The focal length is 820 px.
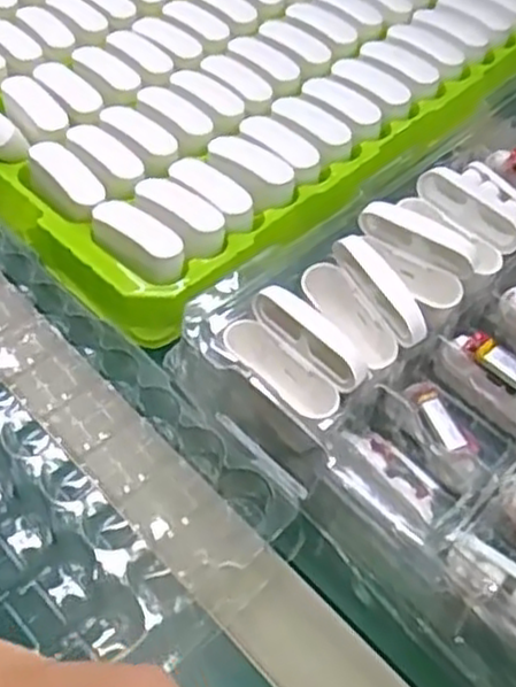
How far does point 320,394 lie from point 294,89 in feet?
0.85

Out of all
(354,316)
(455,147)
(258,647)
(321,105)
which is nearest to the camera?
(258,647)

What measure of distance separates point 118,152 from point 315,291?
0.568 ft

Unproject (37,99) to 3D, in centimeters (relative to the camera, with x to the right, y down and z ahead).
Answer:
(-14.9, -16.5, 53.7)

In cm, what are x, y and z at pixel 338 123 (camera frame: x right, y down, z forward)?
(5.2, -14.3, 52.0)

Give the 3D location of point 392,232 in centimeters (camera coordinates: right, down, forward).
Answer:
(7.1, -5.9, 42.7)

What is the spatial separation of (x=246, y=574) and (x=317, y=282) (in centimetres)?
14.7

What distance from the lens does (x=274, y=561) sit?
385 millimetres

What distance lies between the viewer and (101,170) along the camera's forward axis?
1.634 ft

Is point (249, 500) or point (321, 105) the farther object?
point (321, 105)

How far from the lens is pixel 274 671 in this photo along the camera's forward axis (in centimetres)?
35.6

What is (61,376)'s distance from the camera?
435 millimetres

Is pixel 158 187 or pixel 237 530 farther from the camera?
pixel 158 187

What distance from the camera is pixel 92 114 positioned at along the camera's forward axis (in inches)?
20.99

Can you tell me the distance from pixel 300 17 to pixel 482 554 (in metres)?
0.42

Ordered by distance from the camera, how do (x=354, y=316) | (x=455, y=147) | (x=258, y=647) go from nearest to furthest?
1. (x=258, y=647)
2. (x=354, y=316)
3. (x=455, y=147)

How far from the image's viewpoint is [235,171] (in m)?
0.51

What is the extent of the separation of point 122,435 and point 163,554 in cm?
6.5

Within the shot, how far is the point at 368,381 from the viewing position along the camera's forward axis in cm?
37.9

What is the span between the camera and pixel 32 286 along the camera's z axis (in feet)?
1.51

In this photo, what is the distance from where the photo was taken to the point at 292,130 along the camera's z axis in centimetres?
52.8

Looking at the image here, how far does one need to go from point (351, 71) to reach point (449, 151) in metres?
0.13
